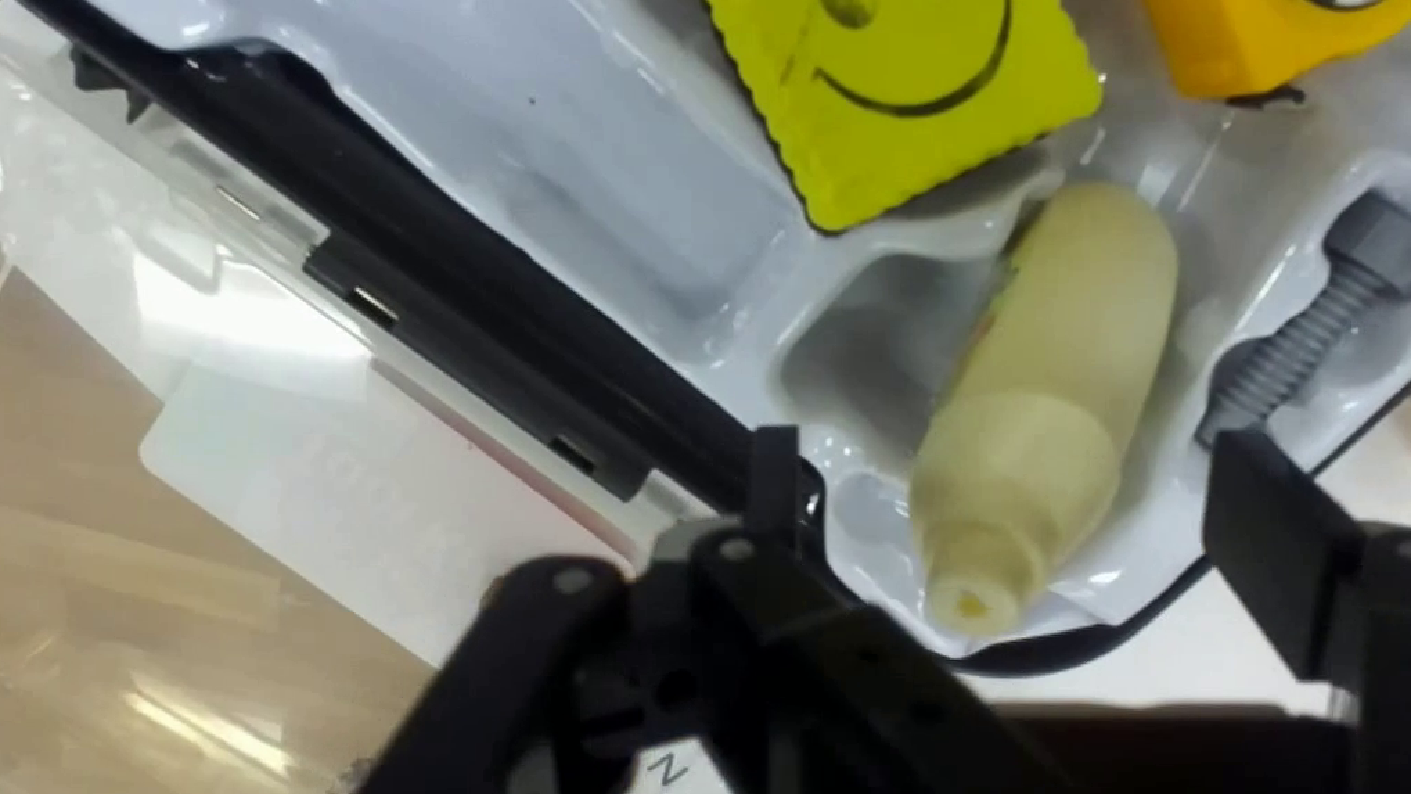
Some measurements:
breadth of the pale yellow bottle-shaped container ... 29 mm
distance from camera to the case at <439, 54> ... 179 mm
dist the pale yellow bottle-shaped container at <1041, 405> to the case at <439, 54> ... 120 mm
